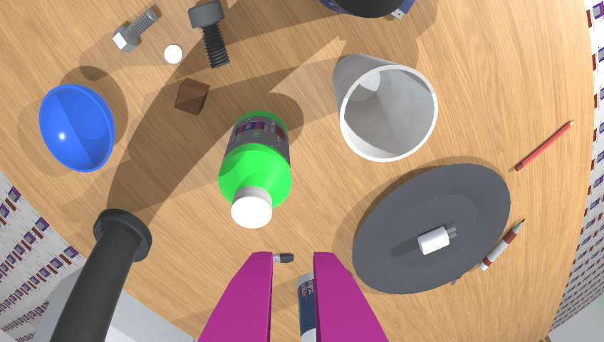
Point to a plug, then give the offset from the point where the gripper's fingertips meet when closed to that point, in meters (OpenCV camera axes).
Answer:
(283,258), offset (-0.023, 0.089, 0.301)

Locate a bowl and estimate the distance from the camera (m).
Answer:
[77,127], 0.295 m

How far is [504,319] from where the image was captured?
0.65 metres

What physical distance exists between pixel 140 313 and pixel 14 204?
95.5 cm

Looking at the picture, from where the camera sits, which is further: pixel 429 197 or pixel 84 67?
pixel 429 197

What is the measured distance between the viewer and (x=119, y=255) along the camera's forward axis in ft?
1.08

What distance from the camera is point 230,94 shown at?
0.30m

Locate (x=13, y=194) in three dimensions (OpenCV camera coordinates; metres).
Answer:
(-1.546, 0.128, 1.122)

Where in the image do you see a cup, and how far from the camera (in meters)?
(383, 107), 0.281 meters

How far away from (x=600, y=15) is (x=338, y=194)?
1.65 meters

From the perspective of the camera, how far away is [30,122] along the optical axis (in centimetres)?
28.6

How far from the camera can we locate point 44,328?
3.546 feet

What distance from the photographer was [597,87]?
3.359 feet

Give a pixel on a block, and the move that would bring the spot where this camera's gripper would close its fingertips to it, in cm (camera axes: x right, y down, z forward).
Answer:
(191,96), offset (-10.1, -10.3, 15.6)

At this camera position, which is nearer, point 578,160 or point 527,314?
point 578,160

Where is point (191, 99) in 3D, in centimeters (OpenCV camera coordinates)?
(-10.4, -6.8, 27.3)

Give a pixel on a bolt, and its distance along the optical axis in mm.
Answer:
(208, 21), 232 mm

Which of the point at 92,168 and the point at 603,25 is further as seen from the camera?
the point at 603,25

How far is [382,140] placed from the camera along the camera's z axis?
248 millimetres

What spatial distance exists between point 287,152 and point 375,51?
0.14 m

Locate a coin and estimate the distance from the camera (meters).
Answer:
[173,53], 0.269 meters

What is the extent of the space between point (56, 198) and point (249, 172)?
345 millimetres

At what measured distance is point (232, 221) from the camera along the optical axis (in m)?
0.39
